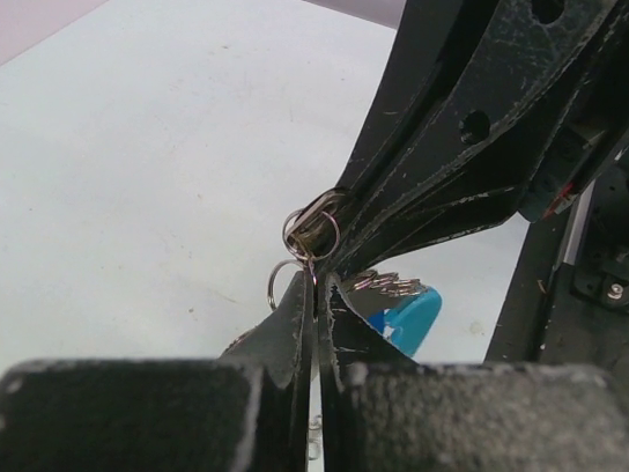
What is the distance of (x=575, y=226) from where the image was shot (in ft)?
1.54

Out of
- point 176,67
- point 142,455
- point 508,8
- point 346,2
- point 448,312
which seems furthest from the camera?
point 346,2

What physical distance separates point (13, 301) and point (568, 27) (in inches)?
18.15

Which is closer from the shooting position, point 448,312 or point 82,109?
point 448,312

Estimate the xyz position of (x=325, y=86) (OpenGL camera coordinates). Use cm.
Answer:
(1.5, 19.9, -59.7)

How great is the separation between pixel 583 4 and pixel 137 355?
1.265ft

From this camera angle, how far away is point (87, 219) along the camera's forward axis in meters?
0.46

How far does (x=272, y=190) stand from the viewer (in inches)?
19.29

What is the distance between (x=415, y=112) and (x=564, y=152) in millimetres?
48

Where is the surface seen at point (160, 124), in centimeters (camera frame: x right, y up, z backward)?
(-18.8, 13.6, -54.8)

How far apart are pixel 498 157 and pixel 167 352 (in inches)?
12.80

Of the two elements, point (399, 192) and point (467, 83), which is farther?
point (399, 192)

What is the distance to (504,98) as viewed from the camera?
108mm

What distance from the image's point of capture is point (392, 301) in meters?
0.18

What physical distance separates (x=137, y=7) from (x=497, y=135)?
0.74 metres

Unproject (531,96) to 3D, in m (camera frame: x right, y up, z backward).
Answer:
(0.051, 0.033, -0.104)

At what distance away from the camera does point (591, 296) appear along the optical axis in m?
0.41

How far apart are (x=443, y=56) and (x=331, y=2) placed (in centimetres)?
74.7

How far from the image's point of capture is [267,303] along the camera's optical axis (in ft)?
1.35

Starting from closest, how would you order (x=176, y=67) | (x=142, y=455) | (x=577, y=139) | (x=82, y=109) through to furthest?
(x=142, y=455) → (x=577, y=139) → (x=82, y=109) → (x=176, y=67)

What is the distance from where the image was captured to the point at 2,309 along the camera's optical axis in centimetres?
40.0

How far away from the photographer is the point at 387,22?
745mm

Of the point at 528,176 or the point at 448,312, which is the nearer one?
the point at 528,176
